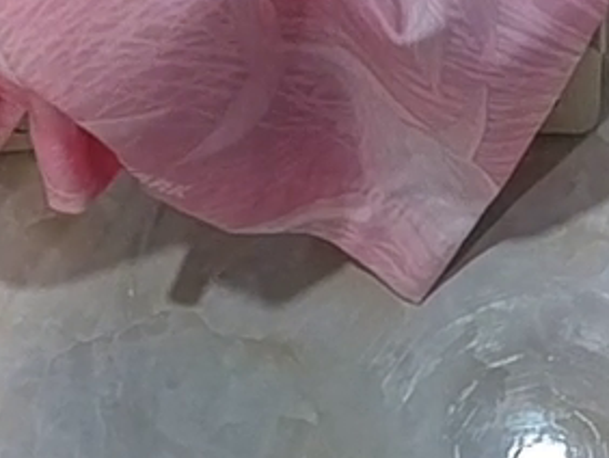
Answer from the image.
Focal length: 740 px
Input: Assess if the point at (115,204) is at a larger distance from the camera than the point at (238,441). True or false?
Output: True.
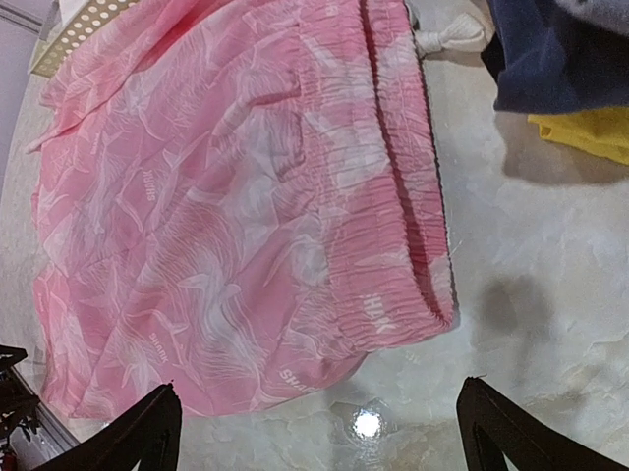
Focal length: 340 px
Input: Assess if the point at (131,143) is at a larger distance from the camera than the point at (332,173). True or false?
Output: True.
